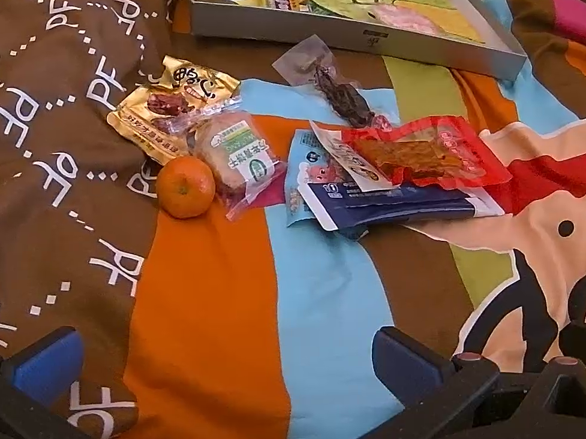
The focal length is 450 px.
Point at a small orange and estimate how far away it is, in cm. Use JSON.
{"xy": [184, 184], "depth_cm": 26.3}
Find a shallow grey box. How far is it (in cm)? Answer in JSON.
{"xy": [500, 60], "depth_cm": 37.6}
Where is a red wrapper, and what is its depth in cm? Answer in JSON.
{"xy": [437, 149], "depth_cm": 33.5}
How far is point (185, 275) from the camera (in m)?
0.23
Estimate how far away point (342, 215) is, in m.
0.27
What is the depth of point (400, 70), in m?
0.38
